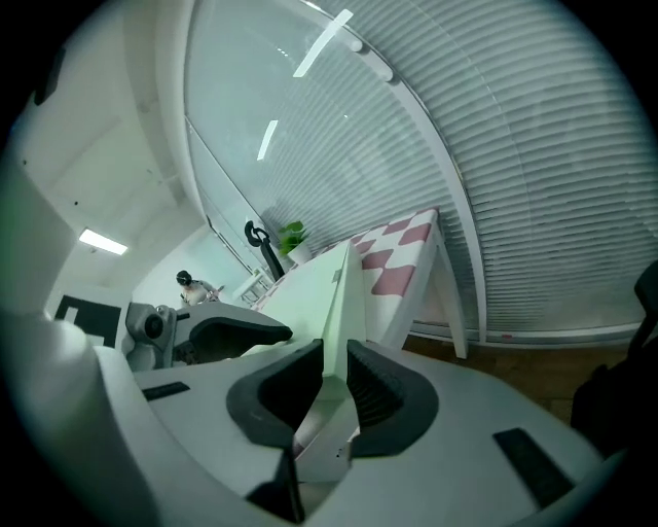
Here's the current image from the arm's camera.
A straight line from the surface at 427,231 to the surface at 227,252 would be 421.6 centimetres long.
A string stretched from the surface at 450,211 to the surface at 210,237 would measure 444.7 centimetres.
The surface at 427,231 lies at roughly 29.9 centimetres from the camera.
